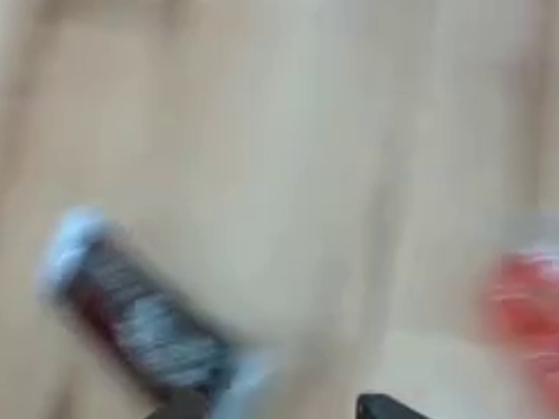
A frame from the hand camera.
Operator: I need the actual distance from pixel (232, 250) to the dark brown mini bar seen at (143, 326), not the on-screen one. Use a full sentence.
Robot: The 3D distance between pixel (232, 250) and the dark brown mini bar seen at (143, 326) comes to 3.8 cm.
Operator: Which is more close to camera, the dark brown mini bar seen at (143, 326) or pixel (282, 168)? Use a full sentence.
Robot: Between the dark brown mini bar seen at (143, 326) and pixel (282, 168), the one that comes first in depth is the dark brown mini bar seen at (143, 326).
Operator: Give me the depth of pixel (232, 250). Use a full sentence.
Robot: The depth of pixel (232, 250) is 22.2 cm.
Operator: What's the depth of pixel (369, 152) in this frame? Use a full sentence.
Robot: The scene depth at pixel (369, 152) is 23.4 cm.
